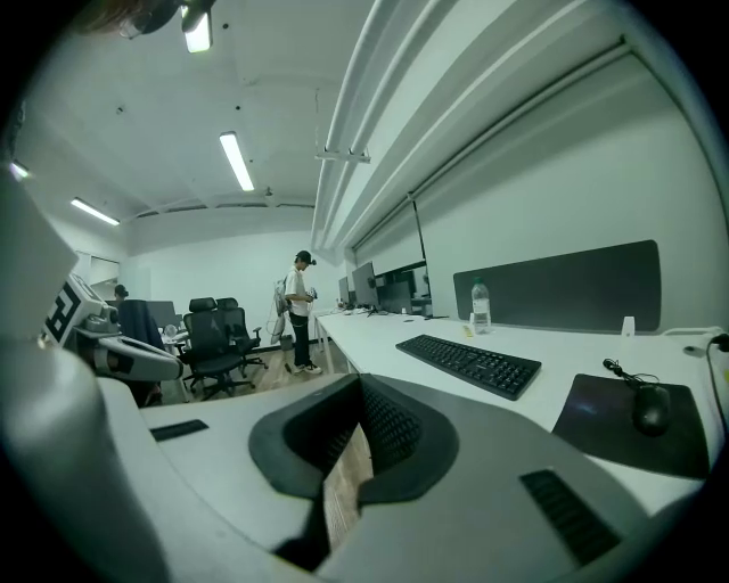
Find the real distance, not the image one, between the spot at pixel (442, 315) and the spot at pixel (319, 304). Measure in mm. 3024 millimeters
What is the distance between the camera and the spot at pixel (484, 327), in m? 0.575 meters
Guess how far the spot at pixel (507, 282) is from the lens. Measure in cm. 55.8 centimeters
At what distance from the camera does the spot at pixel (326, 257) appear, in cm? 400.7 centimeters
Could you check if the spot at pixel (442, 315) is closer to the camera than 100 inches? Yep
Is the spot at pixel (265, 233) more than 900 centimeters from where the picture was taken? Nope
